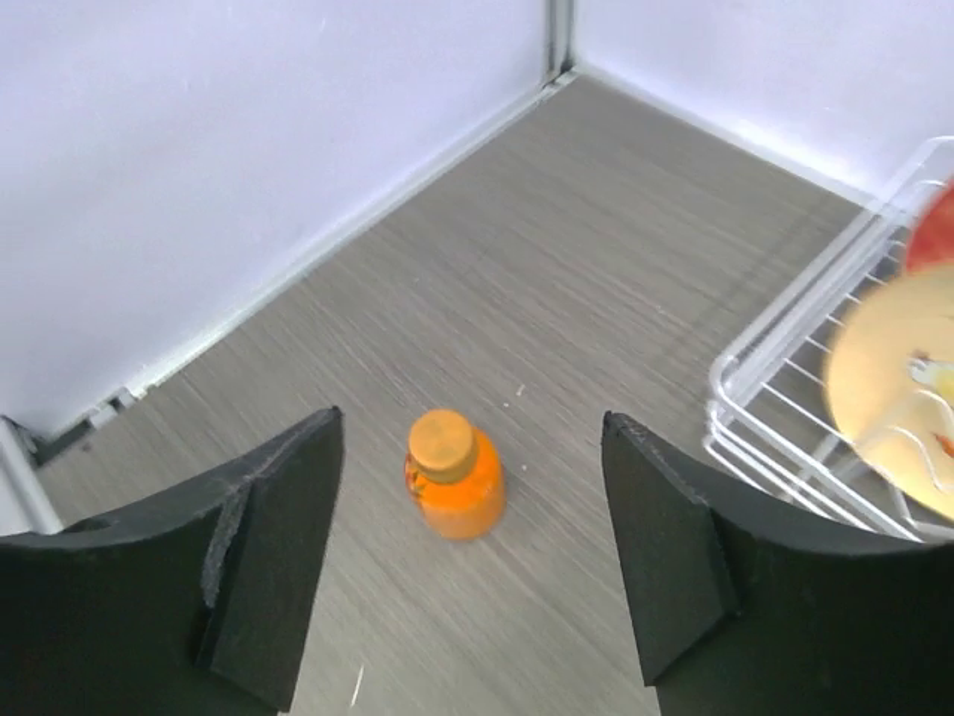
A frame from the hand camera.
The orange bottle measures 2.3 in across.
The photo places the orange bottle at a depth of 13.0 in.
